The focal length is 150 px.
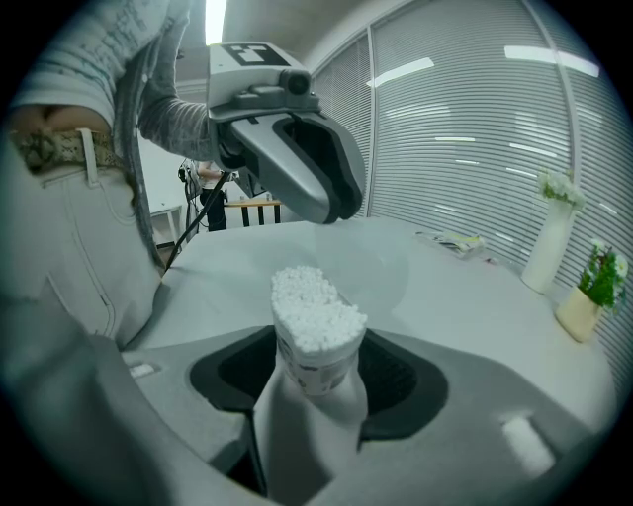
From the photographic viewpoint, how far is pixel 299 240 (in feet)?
1.337

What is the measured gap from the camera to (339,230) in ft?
1.699

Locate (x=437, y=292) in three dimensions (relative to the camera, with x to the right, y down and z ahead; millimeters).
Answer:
(194, 63, 202)

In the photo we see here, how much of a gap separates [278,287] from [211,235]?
0.466 meters

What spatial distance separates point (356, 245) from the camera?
38.4cm

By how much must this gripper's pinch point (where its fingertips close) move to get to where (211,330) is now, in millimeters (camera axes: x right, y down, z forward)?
(-110, 32, 25)

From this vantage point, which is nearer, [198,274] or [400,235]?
[198,274]

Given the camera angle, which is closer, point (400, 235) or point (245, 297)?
point (245, 297)

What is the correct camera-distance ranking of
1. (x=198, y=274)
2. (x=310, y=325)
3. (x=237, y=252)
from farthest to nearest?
(x=237, y=252) → (x=198, y=274) → (x=310, y=325)

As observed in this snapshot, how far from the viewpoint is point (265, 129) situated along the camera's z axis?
7.8 centimetres

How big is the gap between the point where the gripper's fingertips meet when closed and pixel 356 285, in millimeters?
135

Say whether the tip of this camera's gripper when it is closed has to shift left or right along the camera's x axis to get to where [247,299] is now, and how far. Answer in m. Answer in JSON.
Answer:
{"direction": "left", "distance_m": 0.088}

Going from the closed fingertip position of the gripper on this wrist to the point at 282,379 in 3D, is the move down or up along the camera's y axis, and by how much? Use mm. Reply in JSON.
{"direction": "down", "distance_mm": 52}

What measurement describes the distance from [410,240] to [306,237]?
1.138ft

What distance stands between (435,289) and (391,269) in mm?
89

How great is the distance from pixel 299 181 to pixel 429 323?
0.203 m

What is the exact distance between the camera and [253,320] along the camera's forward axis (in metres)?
0.153

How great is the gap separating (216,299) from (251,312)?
0.062 meters

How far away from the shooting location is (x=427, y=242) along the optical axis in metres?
0.438

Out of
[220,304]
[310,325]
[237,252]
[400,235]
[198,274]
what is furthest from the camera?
[400,235]

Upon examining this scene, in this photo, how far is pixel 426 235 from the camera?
46.5cm

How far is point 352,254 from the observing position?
33.2 centimetres

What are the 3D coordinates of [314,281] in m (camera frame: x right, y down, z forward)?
(-0.003, 0.018, 0.095)

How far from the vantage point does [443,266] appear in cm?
28.3

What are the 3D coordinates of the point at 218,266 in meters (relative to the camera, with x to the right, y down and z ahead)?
(-0.195, 0.025, 0.256)

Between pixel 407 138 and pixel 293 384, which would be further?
pixel 407 138

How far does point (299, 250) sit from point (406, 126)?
994mm
